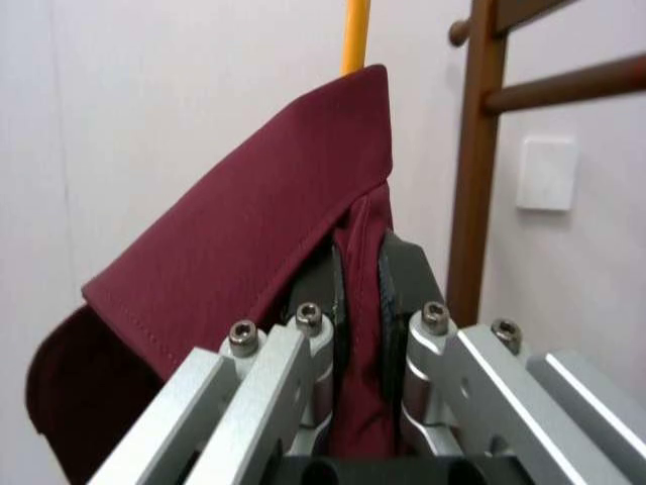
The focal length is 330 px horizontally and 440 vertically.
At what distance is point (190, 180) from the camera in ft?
1.713

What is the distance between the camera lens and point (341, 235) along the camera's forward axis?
0.404 feet

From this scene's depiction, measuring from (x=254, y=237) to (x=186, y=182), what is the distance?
17.84 inches

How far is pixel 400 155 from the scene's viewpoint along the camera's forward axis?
531 millimetres

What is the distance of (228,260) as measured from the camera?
0.117 m

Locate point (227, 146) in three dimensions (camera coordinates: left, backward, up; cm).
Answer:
(14.5, -51.3, 11.8)

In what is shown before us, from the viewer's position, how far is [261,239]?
0.390 ft

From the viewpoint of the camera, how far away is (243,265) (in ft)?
0.380

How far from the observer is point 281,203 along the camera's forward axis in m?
0.123

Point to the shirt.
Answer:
[232, 232]

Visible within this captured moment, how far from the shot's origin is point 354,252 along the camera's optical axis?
117 millimetres

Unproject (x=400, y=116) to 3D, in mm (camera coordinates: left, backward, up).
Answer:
(-127, -523, 155)
